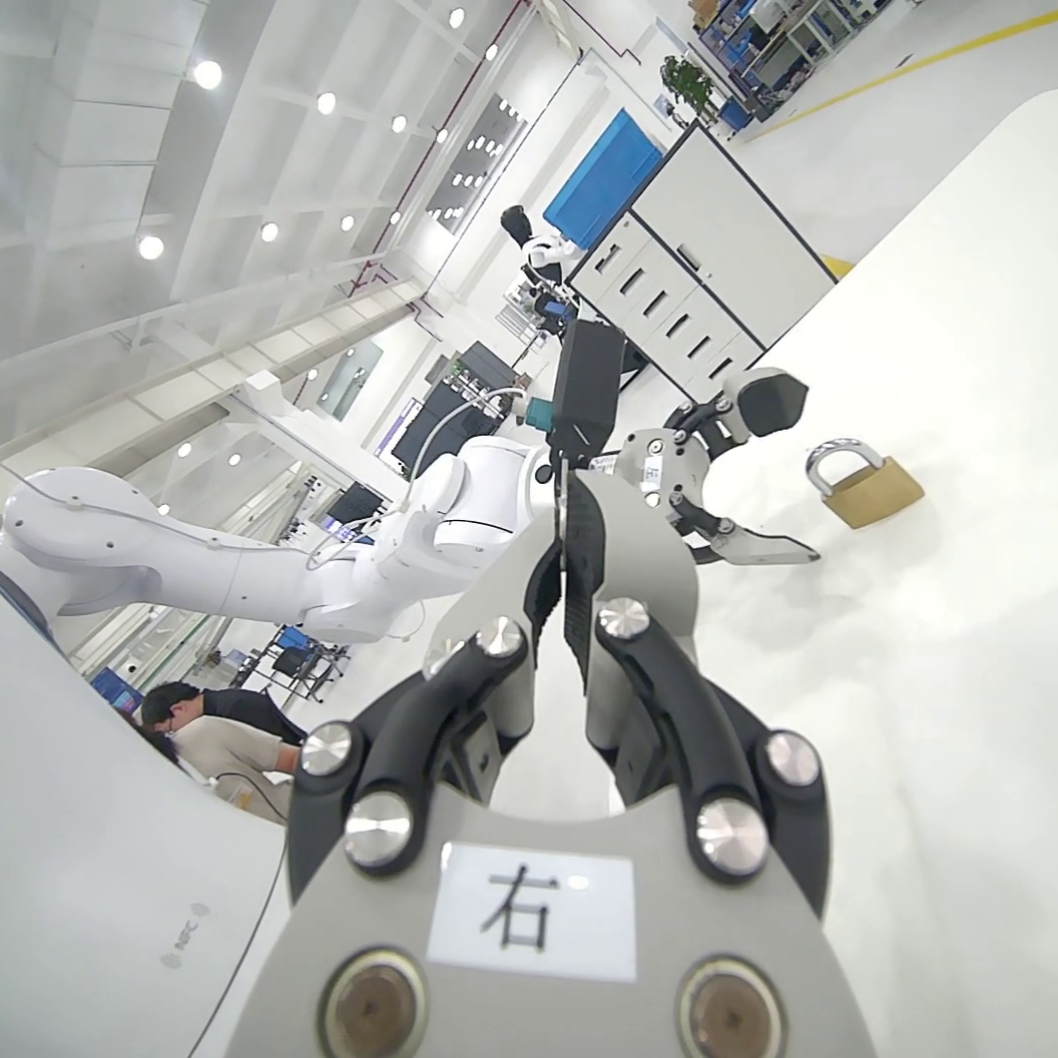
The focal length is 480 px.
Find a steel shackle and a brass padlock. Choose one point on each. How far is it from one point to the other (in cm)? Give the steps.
Steel shackle: at (824, 450), depth ~ 28.1 cm
Brass padlock: at (881, 490), depth ~ 26.9 cm
Gap in the image plane ~ 3.7 cm
Depth gap = 28.1 - 26.9 = 1.2 cm
Total distance = sqrt(gap in the image plane**2 + depth gap**2) = sqrt(3.7**2 + 1.2**2) = 3.9 cm
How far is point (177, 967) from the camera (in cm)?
26.6
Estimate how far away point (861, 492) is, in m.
0.27
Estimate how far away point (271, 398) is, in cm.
558.1
